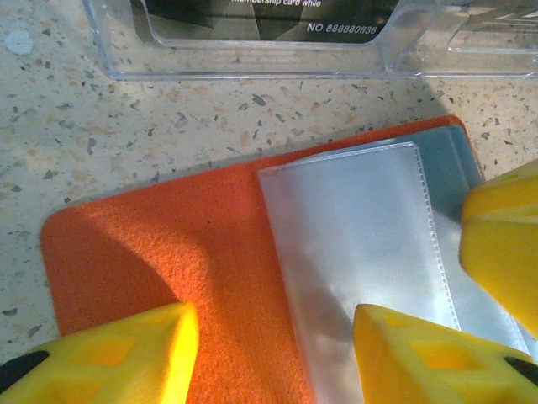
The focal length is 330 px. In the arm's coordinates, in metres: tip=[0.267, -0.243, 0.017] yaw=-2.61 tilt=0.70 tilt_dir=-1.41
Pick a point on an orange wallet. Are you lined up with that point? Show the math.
Orange wallet: pixel (160, 252)
Spot straight below the gripper: (265, 316)
Gap right in the picture ≈ -0.032 m
Gap up in the picture ≈ 0.020 m
Picture right, in the arm's axes = (cos(yaw), sin(yaw)) = (cos(-2.61), sin(-2.61)) = (-0.862, -0.507)
Picture up, in the arm's axes = (-sin(yaw), cos(yaw)) = (0.507, -0.862)
Move = gap right × picture right + gap up × picture up = -0.032 × (-0.862, -0.507) + 0.020 × (0.507, -0.862) = (0.038, -0.001) m
Goal = tip + move = (0.267, -0.243) + (0.038, -0.001) = (0.305, -0.244) m
Distance to move = √(0.038² + (-0.001)²) = 0.038 m
Lined up (within 0.02 m)? 0.038 ≥ 0.02, so no
